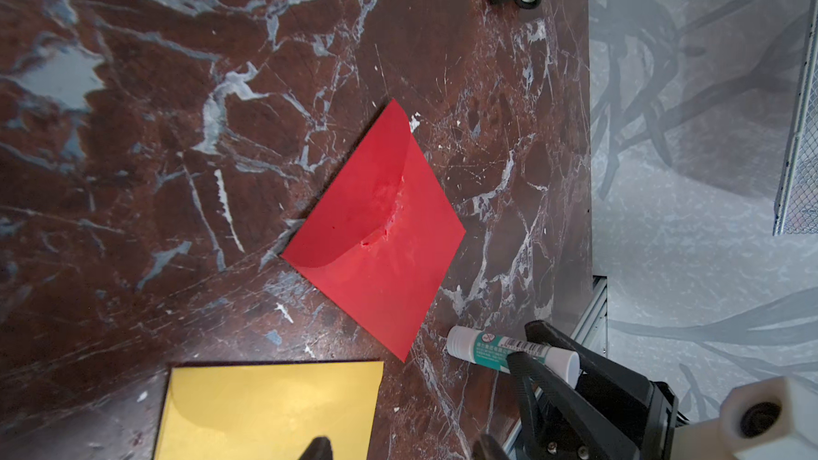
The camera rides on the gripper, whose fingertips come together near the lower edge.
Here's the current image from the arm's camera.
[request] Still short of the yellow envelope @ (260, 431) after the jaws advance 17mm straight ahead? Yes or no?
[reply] yes
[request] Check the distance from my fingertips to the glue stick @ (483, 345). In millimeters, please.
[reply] about 143mm
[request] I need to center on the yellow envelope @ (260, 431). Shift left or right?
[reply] left
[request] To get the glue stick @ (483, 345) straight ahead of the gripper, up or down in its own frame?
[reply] down
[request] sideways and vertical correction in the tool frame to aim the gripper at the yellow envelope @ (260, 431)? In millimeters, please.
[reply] left 66mm, down 36mm
